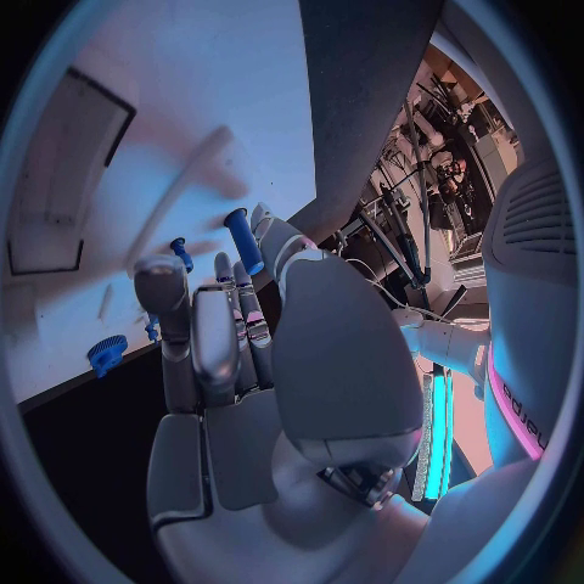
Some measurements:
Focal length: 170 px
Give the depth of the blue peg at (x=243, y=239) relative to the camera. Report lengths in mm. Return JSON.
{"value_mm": 117}

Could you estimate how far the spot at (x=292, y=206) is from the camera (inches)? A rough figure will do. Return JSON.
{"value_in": 7}

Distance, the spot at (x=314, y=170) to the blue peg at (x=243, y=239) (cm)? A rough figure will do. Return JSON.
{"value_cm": 10}

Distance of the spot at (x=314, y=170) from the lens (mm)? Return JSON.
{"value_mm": 152}

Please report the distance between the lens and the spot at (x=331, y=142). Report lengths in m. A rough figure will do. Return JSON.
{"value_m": 0.13}

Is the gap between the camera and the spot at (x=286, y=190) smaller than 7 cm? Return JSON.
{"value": false}

